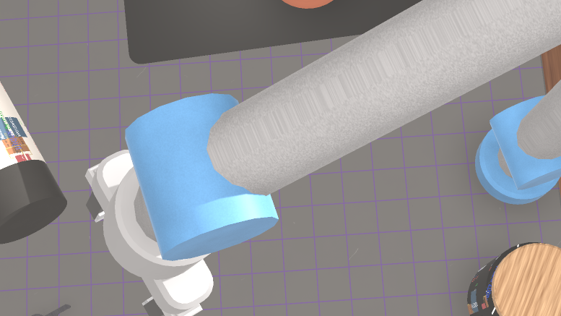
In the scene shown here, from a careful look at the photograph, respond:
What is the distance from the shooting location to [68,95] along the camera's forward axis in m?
0.952

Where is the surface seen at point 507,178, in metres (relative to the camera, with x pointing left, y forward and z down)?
(-0.222, 0.873, 0.020)

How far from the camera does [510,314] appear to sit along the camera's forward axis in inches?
29.52

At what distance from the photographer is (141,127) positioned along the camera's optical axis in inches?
17.81

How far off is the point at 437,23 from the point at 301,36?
1.850 ft

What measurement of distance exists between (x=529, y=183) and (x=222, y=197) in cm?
45.3

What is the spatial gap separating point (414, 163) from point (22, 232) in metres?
0.392

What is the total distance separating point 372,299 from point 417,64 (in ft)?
1.701

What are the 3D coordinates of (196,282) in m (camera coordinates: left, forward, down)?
(0.056, 0.588, 0.082)

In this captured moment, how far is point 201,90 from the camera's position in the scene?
94.7cm

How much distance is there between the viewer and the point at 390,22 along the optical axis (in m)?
0.417

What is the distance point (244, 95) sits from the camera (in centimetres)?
94.3

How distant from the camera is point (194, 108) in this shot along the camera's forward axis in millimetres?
449

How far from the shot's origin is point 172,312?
1.981ft

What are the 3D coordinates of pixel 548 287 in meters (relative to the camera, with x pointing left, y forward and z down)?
(-0.227, 0.754, 0.110)

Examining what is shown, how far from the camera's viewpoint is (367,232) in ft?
2.960
